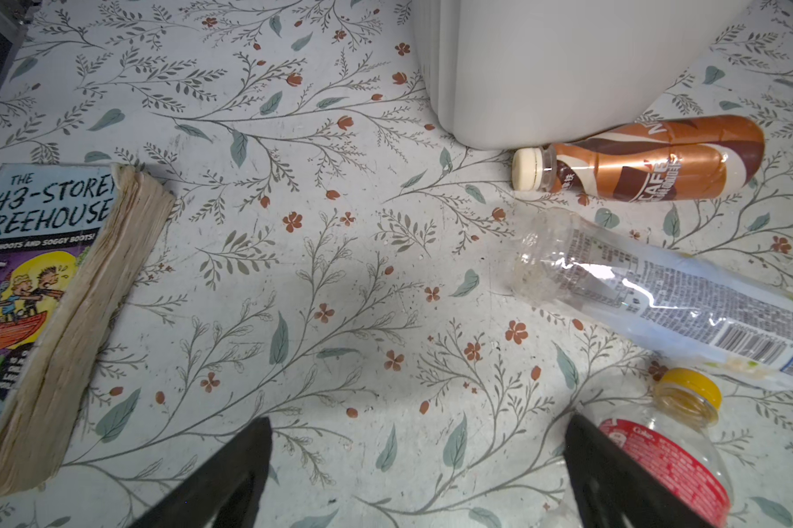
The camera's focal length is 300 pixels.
Which side of the gripper, from the camera's view, would an incorrect description put the book on, left or right?
Answer: right
After rotating this photo by 360 degrees, is the book to the right or left of the bottle seen at x=694, y=158?
Answer: left
Bucketing x into two bins where bin 0 is the right half, which does the bottle seen at x=694, y=158 fall in, column 1 or column 0?
Answer: column 0
